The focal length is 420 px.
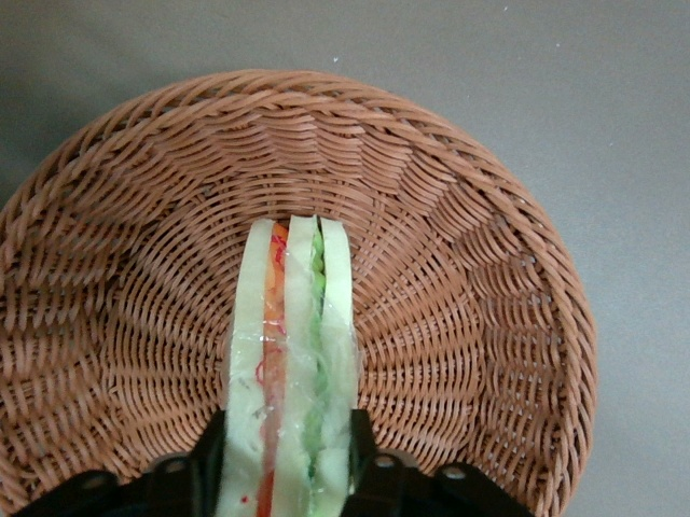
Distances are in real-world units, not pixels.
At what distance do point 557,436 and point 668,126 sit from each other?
0.17 m

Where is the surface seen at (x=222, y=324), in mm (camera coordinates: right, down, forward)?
(-69, 34, 230)

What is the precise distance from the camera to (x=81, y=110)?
222 millimetres

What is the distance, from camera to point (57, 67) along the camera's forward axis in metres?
0.22

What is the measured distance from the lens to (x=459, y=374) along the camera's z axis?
0.23 metres

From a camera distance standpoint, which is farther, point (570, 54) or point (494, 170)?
point (570, 54)

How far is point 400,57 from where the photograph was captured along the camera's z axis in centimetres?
21.8

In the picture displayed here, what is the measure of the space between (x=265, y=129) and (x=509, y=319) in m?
0.15

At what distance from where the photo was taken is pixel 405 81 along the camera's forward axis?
0.721 ft

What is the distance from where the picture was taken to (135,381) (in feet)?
0.77

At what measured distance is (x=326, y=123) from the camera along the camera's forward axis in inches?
7.18

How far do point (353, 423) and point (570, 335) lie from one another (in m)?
0.11

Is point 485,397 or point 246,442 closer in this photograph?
point 246,442

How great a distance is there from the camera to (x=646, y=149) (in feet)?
0.74

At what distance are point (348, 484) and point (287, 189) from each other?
0.14 meters

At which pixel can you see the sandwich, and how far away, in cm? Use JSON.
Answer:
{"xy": [289, 367], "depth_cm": 15.7}

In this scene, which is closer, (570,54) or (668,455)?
(570,54)

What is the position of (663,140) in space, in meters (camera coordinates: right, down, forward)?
(0.170, -0.066, 0.224)
